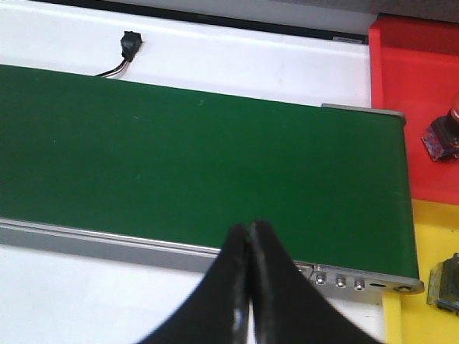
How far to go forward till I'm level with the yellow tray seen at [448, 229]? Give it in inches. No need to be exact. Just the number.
8

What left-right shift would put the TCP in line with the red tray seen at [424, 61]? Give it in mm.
right: 222

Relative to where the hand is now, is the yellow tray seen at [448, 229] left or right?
right

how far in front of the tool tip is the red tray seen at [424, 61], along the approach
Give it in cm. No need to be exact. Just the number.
39

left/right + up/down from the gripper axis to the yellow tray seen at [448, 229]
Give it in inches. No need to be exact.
right: 7, down: 5

